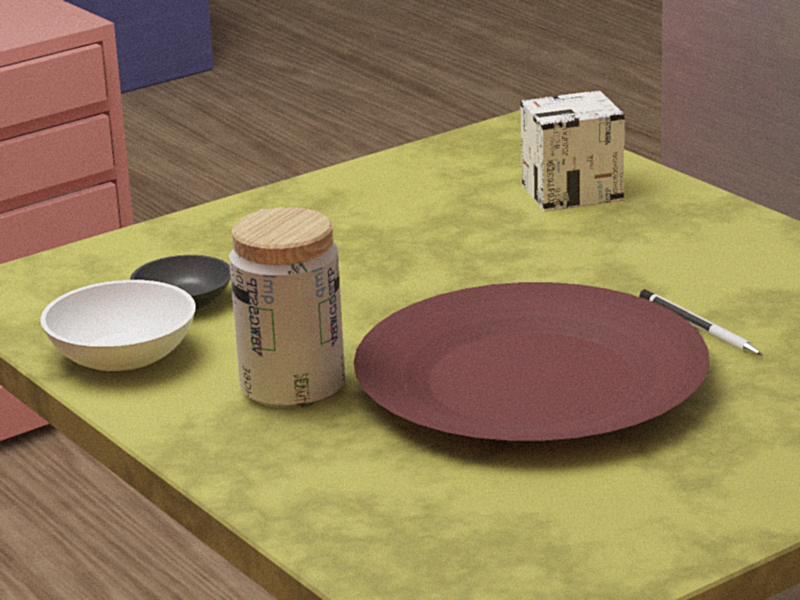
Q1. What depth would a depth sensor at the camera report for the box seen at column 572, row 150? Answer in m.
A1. 1.8 meters

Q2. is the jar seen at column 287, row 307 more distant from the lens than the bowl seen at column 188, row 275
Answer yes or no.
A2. no

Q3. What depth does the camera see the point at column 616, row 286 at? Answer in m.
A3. 1.7 meters

